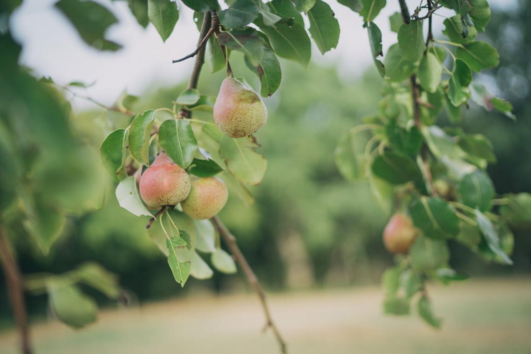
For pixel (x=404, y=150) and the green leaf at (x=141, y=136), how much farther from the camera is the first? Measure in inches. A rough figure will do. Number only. 9
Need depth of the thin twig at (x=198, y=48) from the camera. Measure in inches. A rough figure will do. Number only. 26
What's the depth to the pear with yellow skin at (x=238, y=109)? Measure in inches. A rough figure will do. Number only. 27
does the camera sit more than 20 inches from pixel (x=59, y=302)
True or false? True
